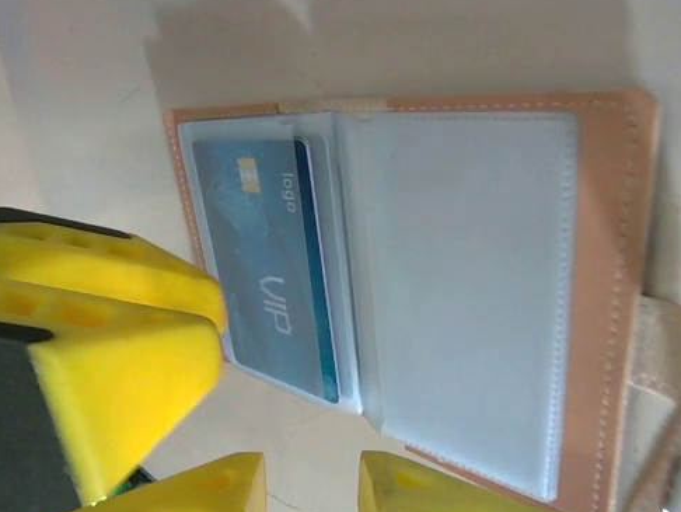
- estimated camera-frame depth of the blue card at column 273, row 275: 174mm
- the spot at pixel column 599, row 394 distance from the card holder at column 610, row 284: 26mm
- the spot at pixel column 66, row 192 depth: 305mm
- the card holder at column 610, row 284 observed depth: 113mm
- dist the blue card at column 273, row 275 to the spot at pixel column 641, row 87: 109mm
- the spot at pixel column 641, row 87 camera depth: 105mm
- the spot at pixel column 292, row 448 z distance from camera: 230mm
